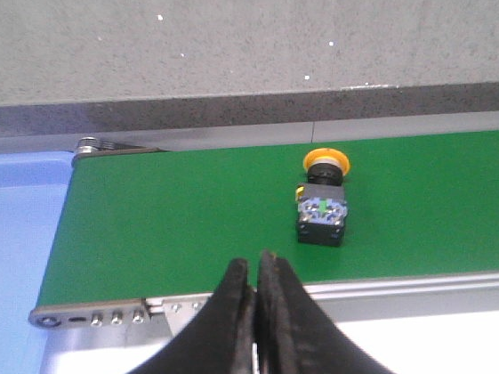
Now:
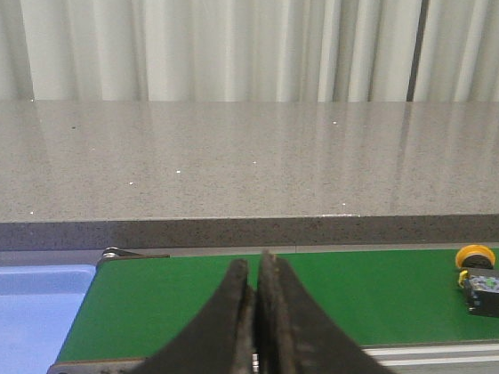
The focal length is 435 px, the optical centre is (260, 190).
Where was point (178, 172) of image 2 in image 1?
[159, 18]
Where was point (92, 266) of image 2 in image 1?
[69, 154]
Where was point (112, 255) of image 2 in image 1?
[89, 149]
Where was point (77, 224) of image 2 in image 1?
[38, 108]
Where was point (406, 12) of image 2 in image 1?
out of view
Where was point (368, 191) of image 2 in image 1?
[409, 43]
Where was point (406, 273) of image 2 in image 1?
[453, 169]
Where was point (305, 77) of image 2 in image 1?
out of view
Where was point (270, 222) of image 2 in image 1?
[283, 98]
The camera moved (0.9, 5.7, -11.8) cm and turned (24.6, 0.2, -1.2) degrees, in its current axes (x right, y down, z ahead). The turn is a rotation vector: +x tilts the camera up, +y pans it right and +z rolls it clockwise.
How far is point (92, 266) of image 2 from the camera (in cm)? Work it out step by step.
Same point in image 1: (69, 154)
Lens distortion: small
Without the rotation = (69, 154) rotated by (-24.6, -0.2, 1.2) degrees = (55, 343)
Shift in y = 343 - 266 = 77 px
Pixels from centre = 343 - 190 = 153 px
Depth = (focal length * move down - pixels from centre * move ahead) / shift = (435 * 5.7 - 153 * (-11.8)) / 77 = (2479.5 - (-1805.4)) / 77 = 4284.9 / 77 = 55.6 cm
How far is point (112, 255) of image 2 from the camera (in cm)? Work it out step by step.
Same point in image 1: (89, 149)
Lens distortion: small
Without the rotation = (89, 149) rotated by (-24.6, -0.2, 1.2) degrees = (77, 338)
Shift in y = 338 - 255 = 83 px
Pixels from centre = 338 - 190 = 148 px
Depth = (focal length * move down - pixels from centre * move ahead) / shift = (435 * 5.7 - 148 * (-11.8)) / 83 = (2479.5 - (-1746.4)) / 83 = 4225.9 / 83 = 50.9 cm
